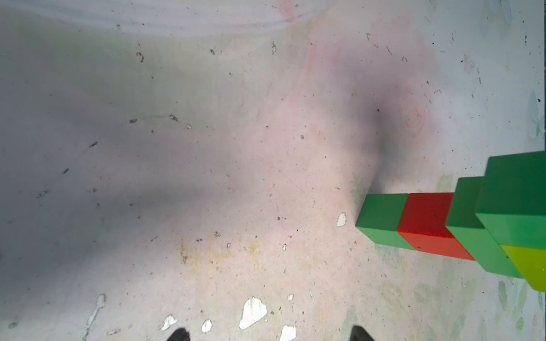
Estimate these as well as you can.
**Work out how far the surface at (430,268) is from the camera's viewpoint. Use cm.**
About 27.0 cm

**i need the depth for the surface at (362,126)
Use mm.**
About 226 mm

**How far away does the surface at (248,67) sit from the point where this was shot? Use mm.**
About 171 mm

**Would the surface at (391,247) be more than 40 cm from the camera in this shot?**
No

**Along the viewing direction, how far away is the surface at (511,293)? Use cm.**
About 38.4 cm

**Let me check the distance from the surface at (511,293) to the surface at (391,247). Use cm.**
About 32.1 cm

